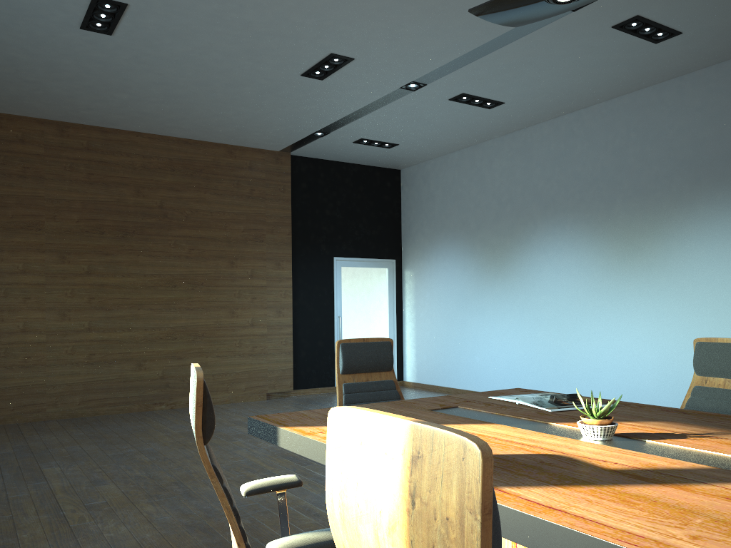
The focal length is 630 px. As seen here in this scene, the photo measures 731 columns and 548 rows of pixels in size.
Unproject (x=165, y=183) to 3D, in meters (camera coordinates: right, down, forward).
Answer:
(-2.71, -1.63, 8.59)

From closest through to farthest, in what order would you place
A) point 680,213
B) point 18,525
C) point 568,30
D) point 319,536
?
point 319,536, point 18,525, point 568,30, point 680,213

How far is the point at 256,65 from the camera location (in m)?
6.20

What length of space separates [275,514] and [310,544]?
8.15 feet

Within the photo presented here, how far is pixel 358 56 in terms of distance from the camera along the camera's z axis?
601 cm

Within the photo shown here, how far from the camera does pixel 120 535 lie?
367 centimetres

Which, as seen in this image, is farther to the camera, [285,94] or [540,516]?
[285,94]

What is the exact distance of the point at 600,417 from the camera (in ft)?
7.77

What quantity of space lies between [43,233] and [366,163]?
4.93 meters

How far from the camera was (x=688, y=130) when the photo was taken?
6558mm

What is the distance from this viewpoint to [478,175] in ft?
30.2

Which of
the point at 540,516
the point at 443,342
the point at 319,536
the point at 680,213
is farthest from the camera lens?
the point at 443,342

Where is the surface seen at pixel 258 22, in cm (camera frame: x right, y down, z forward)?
(-89, -235, 529)

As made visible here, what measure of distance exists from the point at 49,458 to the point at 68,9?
3.82 meters

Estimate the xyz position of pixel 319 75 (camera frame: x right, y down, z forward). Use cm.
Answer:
(-47, -233, 649)

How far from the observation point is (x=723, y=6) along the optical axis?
16.7ft

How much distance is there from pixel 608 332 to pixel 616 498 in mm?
6169

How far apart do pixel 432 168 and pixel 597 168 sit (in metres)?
3.17

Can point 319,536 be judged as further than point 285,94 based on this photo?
No

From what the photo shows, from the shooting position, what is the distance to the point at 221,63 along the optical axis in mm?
6153

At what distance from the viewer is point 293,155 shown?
975 cm

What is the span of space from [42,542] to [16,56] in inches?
181

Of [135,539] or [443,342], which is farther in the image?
[443,342]
